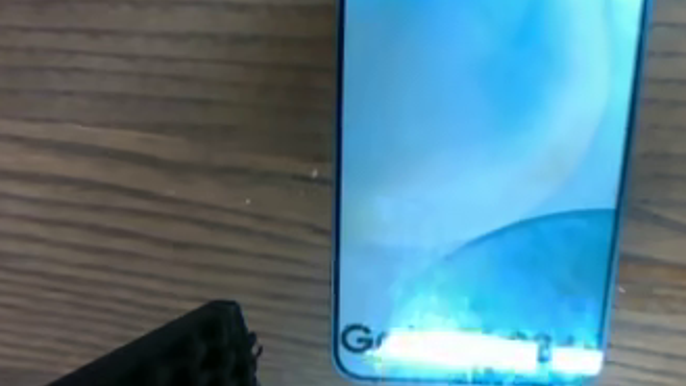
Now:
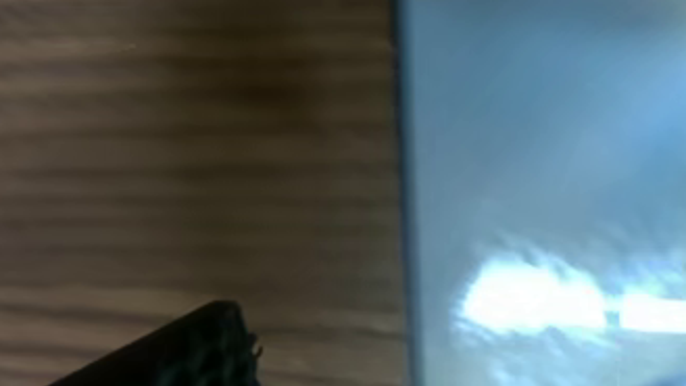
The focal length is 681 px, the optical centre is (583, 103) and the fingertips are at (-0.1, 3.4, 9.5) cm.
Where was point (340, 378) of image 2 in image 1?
[280, 217]
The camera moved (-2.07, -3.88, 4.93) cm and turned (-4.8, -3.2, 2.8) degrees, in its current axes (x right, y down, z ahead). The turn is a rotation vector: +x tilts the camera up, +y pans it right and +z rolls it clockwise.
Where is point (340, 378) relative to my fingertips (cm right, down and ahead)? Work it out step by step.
Match in image 1: (280, 217)
Lens distortion: small
Without the rotation = (280, 217) rotated by (4.8, 3.2, -2.8) degrees = (332, 170)
Disparity in y = 170 - 378 = -208 px
Pixels from centre = 170 - 103 = 67 px
Depth = (focal length × move down - pixels from centre × move ahead) / disparity = (681 × (-3.88) - 67 × 4.93) / (-208) = (-2642.28 - 330.31) / (-208) = -2972.59 / (-208) = 14.3 cm
Right of the camera = (x - centre x) × depth / focal length = (340 - 583) × 14.3 / 681 = -5.1 cm
Down from the camera = (y - centre y) × depth / focal length = (378 - 103) × 14.3 / 681 = 5.8 cm
Offset = (right, down, depth) - fingertips = (-5.1, 5.8, 14.3) - (-0.1, 3.4, 9.5) = (-5.0, 2.4, 4.8) cm
Would closing now pinch that exact spot? no
